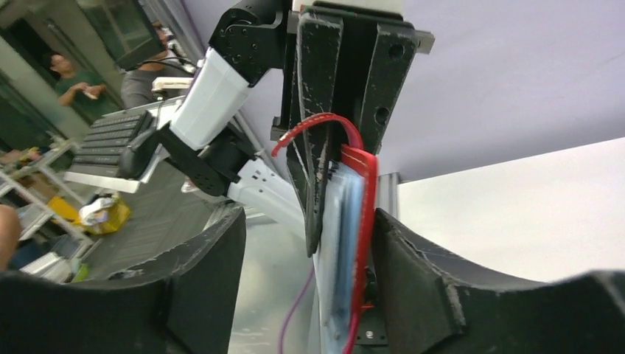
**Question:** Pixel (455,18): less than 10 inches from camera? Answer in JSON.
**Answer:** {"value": false}

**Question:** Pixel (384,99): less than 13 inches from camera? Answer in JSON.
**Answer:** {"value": true}

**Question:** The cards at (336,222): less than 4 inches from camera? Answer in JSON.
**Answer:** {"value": false}

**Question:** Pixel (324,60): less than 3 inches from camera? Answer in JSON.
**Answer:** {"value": false}

